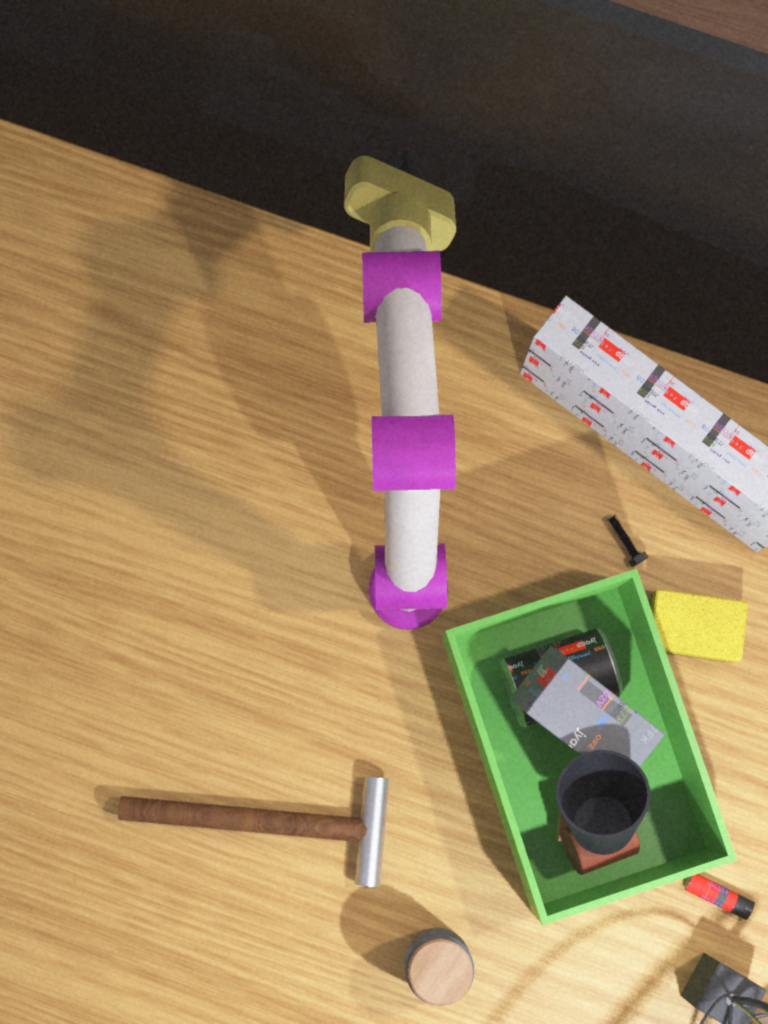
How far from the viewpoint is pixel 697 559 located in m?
1.91

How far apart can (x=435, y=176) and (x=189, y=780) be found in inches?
27.78

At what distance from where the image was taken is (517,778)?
1.88 meters

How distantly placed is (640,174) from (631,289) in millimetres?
386

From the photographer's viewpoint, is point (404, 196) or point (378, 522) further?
point (378, 522)

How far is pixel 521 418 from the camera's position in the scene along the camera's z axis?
193.2 centimetres

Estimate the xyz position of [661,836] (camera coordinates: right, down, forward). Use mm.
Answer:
(288, 337, 1872)

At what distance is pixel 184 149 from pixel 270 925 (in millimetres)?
950

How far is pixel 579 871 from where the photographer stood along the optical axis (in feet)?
5.92

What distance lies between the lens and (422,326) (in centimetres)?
154.8

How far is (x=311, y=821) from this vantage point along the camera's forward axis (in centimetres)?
185.2

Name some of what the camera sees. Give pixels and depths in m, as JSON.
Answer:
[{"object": "bolt", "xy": [628, 543], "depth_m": 1.901}, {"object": "sponge", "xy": [700, 625], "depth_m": 1.865}]

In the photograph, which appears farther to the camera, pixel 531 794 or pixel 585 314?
pixel 531 794

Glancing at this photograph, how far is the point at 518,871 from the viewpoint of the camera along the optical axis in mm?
1868

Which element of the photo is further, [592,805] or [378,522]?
[378,522]

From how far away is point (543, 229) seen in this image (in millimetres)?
2028

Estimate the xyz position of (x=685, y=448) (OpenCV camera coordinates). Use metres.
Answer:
(0.292, -0.062, 1.745)

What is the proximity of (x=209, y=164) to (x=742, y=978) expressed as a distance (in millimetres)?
1157
